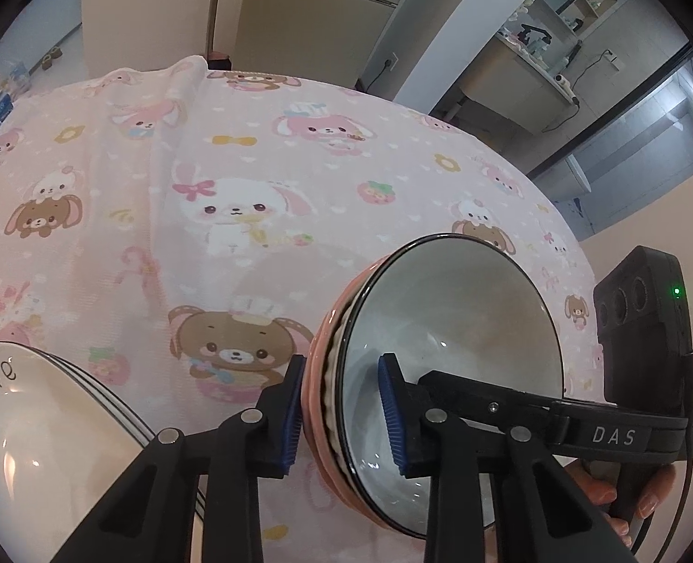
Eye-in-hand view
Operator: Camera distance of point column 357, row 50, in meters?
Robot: 0.806 meters
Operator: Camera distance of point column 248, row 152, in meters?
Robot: 0.189 meters
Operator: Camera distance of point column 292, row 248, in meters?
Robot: 0.176 meters
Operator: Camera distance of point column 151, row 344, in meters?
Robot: 0.124 meters
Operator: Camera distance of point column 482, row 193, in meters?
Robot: 0.280 meters
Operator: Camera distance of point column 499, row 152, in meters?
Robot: 1.868 meters
